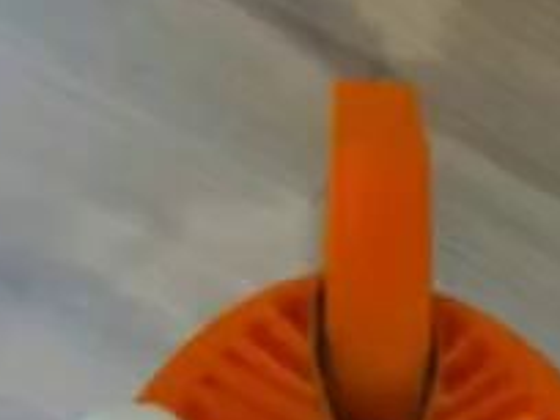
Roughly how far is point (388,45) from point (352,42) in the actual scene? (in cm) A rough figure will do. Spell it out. one centimetre
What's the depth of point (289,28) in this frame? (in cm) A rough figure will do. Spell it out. twenty-nine centimetres
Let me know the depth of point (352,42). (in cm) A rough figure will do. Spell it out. twenty-nine centimetres
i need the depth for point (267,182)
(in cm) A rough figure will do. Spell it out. thirty-one centimetres
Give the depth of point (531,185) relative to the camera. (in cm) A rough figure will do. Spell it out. thirty centimetres
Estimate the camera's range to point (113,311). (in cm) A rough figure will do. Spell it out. thirty-two centimetres
